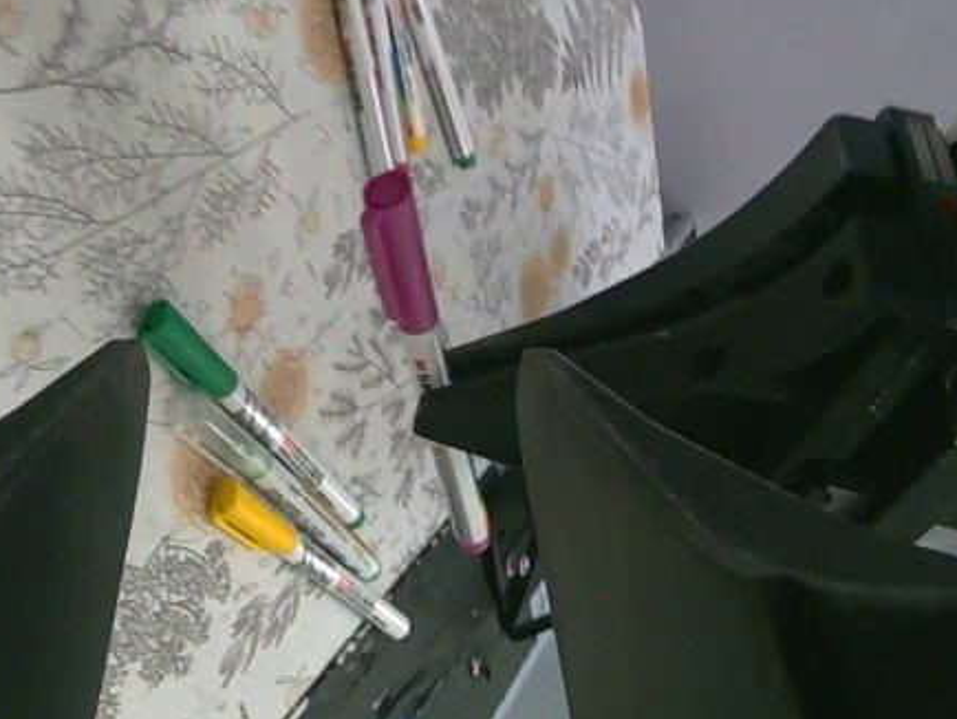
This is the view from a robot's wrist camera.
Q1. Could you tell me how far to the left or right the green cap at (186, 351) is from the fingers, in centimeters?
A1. The left-right offset of the green cap at (186, 351) with respect to the end effector is 4.9 cm left.

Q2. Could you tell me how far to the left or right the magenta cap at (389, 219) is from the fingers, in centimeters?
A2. The left-right offset of the magenta cap at (389, 219) with respect to the end effector is 1.0 cm right.

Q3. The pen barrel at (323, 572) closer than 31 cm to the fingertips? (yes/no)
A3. Yes

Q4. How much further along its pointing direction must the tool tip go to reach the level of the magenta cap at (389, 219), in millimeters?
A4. Along the tool axis, the magenta cap at (389, 219) sits beyond the tool tip by 53 mm.

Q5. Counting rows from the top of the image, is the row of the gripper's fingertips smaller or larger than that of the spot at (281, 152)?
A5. The row number is larger for the gripper's fingertips.

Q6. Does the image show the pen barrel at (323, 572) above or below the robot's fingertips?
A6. The pen barrel at (323, 572) appears below the robot's fingertips in the image.

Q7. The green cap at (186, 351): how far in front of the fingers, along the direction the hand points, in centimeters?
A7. Along where the gripper points, the separation between its tips and the green cap at (186, 351) is 8.0 cm.

